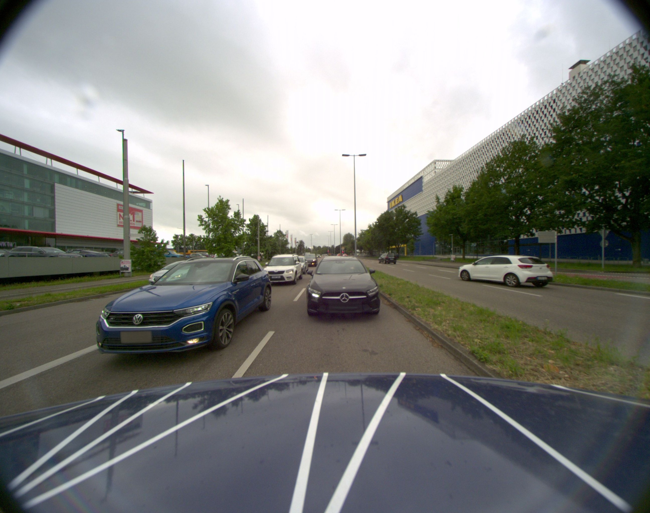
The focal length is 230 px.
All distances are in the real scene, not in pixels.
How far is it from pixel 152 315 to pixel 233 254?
33.2 m

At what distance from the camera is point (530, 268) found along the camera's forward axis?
9.50m

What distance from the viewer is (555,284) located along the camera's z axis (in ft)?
28.9

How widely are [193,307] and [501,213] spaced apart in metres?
42.5

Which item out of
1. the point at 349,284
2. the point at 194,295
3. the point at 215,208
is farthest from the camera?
the point at 215,208

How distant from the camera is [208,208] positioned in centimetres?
3331

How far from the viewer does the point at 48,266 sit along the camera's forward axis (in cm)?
1621

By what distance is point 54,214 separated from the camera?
62333 mm

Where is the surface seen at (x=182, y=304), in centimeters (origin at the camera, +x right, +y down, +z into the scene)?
(-222, 71, 352)

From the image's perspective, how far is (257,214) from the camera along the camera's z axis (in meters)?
50.2

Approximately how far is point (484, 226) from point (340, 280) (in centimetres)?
3311

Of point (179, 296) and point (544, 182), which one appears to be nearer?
point (179, 296)

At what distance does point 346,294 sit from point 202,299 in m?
2.81

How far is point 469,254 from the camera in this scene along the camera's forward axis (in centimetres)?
5960

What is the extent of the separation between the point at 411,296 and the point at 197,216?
33.1 metres

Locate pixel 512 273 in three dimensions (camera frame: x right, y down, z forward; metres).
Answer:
(8.28, 0.64, 10.13)

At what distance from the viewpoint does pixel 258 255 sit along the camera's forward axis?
48.1m

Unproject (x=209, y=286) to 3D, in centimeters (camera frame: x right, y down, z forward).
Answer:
(-279, 65, 547)

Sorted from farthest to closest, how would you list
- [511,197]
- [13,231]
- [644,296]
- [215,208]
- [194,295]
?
[13,231] → [215,208] → [511,197] → [644,296] → [194,295]

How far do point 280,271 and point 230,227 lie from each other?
2532 cm

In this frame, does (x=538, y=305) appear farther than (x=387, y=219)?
No

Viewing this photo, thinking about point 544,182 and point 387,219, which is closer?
point 544,182

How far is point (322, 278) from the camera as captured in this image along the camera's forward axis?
6.54 metres
